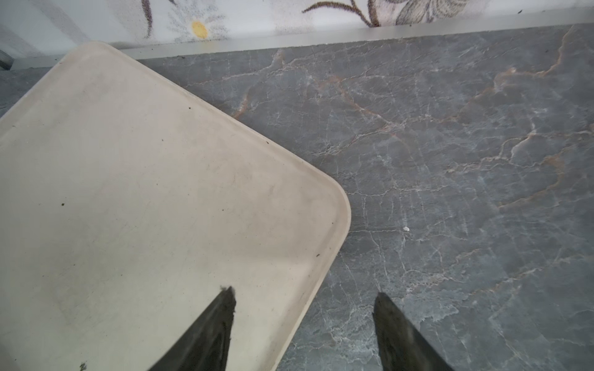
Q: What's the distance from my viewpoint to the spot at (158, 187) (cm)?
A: around 21 centimeters
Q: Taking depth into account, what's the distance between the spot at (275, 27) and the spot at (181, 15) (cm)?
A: around 12 centimeters
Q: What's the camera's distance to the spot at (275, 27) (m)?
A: around 0.27 meters
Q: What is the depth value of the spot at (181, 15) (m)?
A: around 0.26 meters
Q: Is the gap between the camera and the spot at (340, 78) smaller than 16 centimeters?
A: nope
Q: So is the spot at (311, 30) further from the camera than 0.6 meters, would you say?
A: nope
